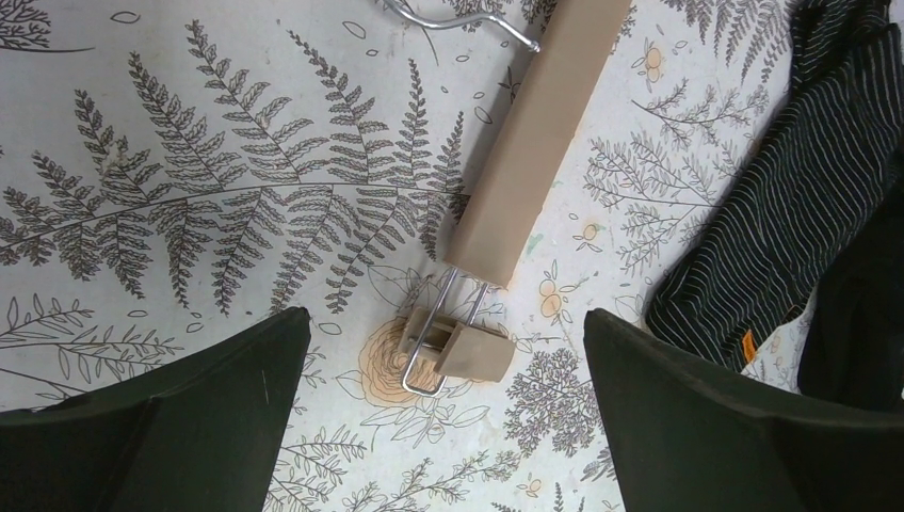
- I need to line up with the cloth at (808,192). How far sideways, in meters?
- Around 0.235m to the right.
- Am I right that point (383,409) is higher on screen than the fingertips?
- No.
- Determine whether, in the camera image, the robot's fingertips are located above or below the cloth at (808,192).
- In the camera image, the robot's fingertips are below the cloth at (808,192).
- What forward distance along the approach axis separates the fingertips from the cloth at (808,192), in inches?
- 5.7in more.
